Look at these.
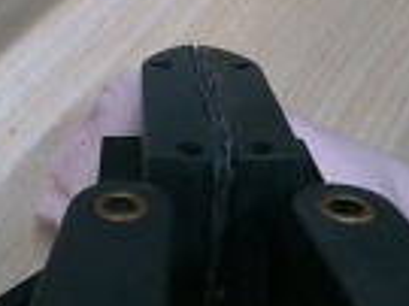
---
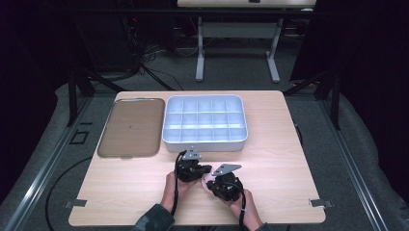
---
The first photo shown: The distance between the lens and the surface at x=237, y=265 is 7.2 cm.
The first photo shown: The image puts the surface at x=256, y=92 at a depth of 8.0 cm.
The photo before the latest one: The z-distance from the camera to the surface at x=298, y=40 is 15.5 cm.
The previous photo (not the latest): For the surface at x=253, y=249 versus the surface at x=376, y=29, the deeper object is the surface at x=376, y=29.
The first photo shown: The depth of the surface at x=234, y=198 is 6.8 cm.
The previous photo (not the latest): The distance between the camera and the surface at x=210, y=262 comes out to 7.2 cm.
